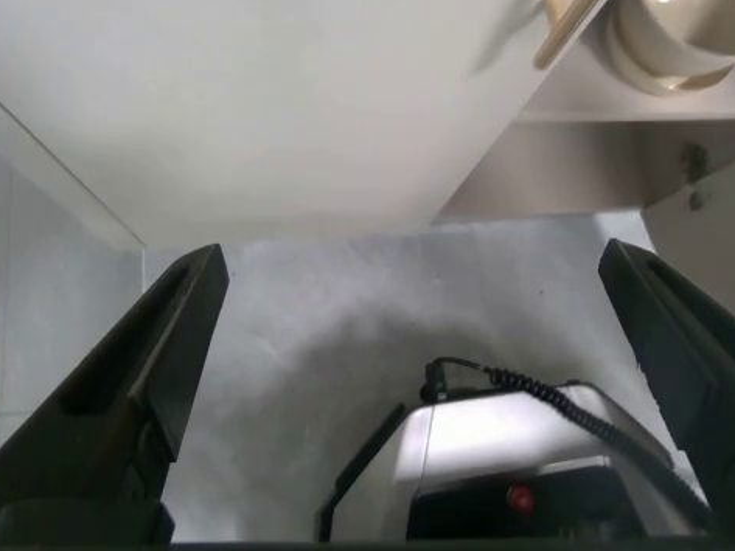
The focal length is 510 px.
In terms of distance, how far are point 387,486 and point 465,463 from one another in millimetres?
95

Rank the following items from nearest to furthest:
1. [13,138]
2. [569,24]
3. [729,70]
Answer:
[569,24] → [13,138] → [729,70]

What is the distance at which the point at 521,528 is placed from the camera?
1.869ft

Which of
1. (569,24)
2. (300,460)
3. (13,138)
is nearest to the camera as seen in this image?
(569,24)

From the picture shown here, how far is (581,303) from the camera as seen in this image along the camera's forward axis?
88.5 cm

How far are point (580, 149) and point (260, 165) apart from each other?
0.547m

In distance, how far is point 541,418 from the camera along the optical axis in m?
0.592

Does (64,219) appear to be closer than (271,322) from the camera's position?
Yes

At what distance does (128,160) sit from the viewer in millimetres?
435

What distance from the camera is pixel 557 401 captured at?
594 millimetres

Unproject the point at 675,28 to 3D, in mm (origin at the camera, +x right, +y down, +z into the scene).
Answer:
(334, -268, 535)

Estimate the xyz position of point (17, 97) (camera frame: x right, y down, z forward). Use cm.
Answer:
(-22.7, -11.6, 33.0)

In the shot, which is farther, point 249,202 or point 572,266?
point 572,266

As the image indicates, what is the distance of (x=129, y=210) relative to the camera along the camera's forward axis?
1.794 ft

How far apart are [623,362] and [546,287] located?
0.628ft

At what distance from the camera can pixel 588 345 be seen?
0.875 meters

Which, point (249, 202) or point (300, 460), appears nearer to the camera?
point (249, 202)

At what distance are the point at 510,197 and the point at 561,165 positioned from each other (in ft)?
0.345

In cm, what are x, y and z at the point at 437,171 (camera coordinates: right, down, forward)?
(7.6, -11.3, 54.7)

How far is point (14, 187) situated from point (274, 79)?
9.68 inches

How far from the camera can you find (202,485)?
75.4 centimetres

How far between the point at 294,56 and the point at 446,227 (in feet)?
1.908

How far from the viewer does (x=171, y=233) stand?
0.641 meters
